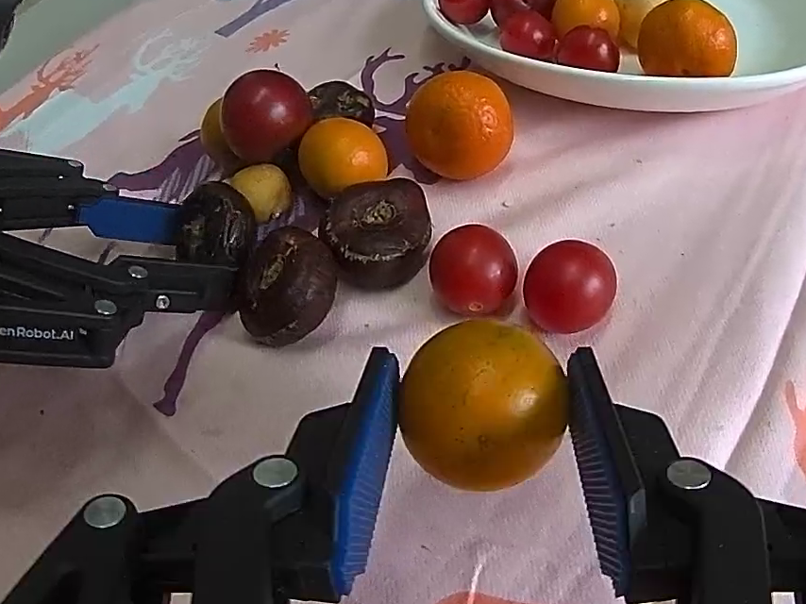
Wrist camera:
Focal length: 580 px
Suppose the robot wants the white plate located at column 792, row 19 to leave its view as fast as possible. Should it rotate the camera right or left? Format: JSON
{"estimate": "left"}
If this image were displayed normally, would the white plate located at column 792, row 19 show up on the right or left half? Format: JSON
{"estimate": "right"}
